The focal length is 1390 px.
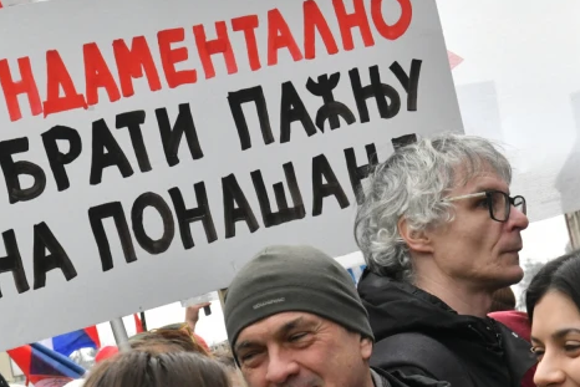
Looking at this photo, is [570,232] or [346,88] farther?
[570,232]

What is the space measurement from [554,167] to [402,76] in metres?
0.76

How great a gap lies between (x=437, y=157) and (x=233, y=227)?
64 centimetres

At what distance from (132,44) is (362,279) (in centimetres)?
97

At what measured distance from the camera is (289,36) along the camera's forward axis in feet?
14.2

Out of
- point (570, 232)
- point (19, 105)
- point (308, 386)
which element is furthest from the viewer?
point (570, 232)

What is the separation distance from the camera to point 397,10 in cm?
443

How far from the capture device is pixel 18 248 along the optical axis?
12.5ft

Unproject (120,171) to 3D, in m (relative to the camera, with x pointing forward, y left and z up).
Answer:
(3.98, 0.49, 0.06)

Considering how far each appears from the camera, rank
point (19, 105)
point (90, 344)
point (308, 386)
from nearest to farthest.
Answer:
point (308, 386) < point (19, 105) < point (90, 344)

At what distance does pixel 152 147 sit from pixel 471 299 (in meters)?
1.03

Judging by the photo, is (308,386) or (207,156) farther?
(207,156)

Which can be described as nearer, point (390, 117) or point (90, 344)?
point (390, 117)

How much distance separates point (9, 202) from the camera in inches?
151

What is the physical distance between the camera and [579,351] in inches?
112

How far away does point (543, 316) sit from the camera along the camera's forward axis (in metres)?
2.93

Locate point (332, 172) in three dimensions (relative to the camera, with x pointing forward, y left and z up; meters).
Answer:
(4.27, -0.13, 0.07)

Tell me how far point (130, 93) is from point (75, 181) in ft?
1.08

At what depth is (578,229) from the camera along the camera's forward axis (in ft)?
181

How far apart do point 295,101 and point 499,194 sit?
683mm

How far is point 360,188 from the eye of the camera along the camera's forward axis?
4.28 metres

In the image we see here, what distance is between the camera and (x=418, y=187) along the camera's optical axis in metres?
4.05

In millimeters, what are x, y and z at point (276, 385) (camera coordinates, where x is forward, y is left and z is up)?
(3292, 32, -452)
